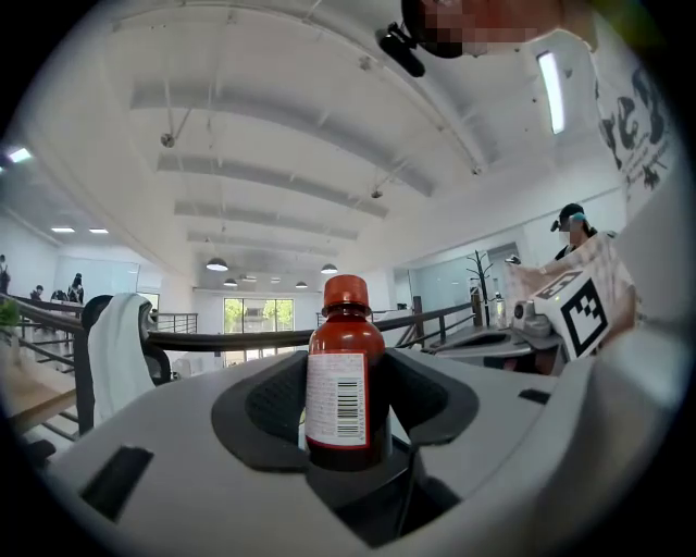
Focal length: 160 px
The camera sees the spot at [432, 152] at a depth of two hundred fifty-three centimetres.
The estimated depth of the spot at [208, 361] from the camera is four hundred ninety centimetres.
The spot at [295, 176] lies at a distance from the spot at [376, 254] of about three hundred forty centimetres.
